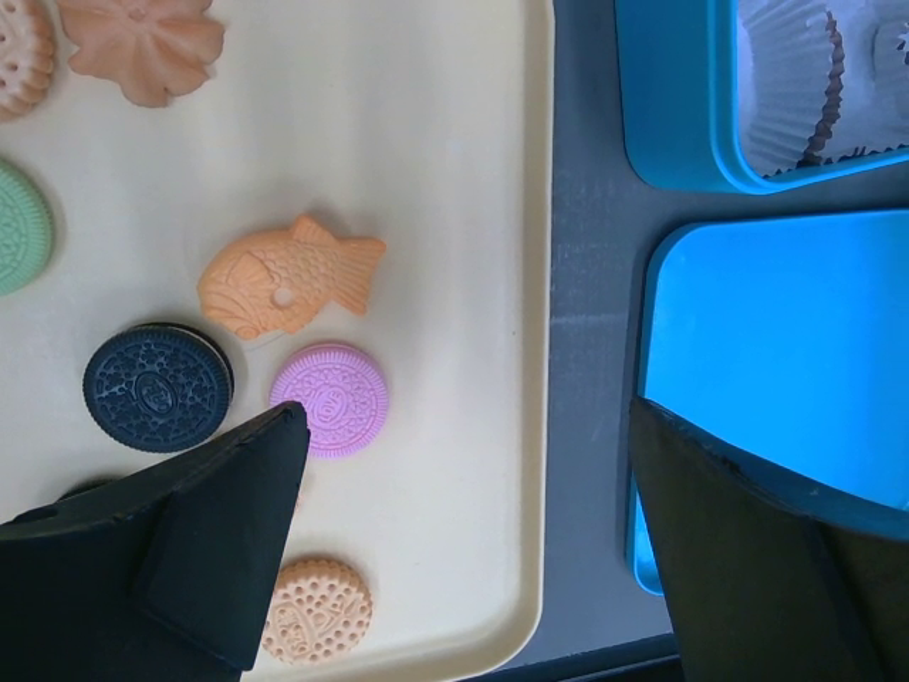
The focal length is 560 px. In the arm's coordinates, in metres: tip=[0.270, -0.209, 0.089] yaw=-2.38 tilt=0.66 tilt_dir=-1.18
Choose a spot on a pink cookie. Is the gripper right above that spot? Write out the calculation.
Pink cookie: pixel (335, 380)
Going straight down, the gripper lands at: (417, 344)
Gap right in the image ≈ -0.032 m
Gap up in the image ≈ -0.010 m
Image right, in the arm's axes = (cos(yaw), sin(yaw)) = (cos(-2.38), sin(-2.38)) = (-0.724, -0.690)
Image up, in the arm's axes = (-sin(yaw), cos(yaw)) = (0.690, -0.724)
Move = gap right · image right + gap up · image up = -0.032 · (-0.724, -0.690) + (-0.010) · (0.690, -0.724) = (0.016, 0.029) m
Target = tip + move = (0.270, -0.209) + (0.016, 0.029) = (0.286, -0.180) m
Length of the move = √(0.016² + 0.029²) = 0.033 m
Lined up (within 0.02 m)? 0.033 ≥ 0.02, so no
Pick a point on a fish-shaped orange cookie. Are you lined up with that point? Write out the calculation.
Fish-shaped orange cookie: pixel (270, 283)
Going straight down, the gripper lands at: (417, 344)
Gap right in the image ≈ -0.051 m
Gap up in the image ≈ 0.029 m
Image right, in the arm's axes = (cos(yaw), sin(yaw)) = (cos(-2.38), sin(-2.38)) = (-0.724, -0.690)
Image up, in the arm's axes = (-sin(yaw), cos(yaw)) = (0.690, -0.724)
Move = gap right · image right + gap up · image up = -0.051 · (-0.724, -0.690) + 0.029 · (0.690, -0.724) = (0.057, 0.014) m
Target = tip + move = (0.270, -0.209) + (0.057, 0.014) = (0.327, -0.195) m
Length of the move = √(0.057² + 0.014²) = 0.059 m
Lined up (within 0.02 m)? 0.059 ≥ 0.02, so no
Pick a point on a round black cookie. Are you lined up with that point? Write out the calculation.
Round black cookie: pixel (159, 380)
Going straight down, the gripper lands at: (417, 344)
Gap right in the image ≈ -0.090 m
Gap up in the image ≈ -0.003 m
Image right, in the arm's axes = (cos(yaw), sin(yaw)) = (cos(-2.38), sin(-2.38)) = (-0.724, -0.690)
Image up, in the arm's axes = (-sin(yaw), cos(yaw)) = (0.690, -0.724)
Move = gap right · image right + gap up · image up = -0.090 · (-0.724, -0.690) + (-0.003) · (0.690, -0.724) = (0.063, 0.064) m
Target = tip + move = (0.270, -0.209) + (0.063, 0.064) = (0.333, -0.145) m
Length of the move = √(0.063² + 0.064²) = 0.090 m
Lined up (within 0.02 m)? 0.090 ≥ 0.02, so no
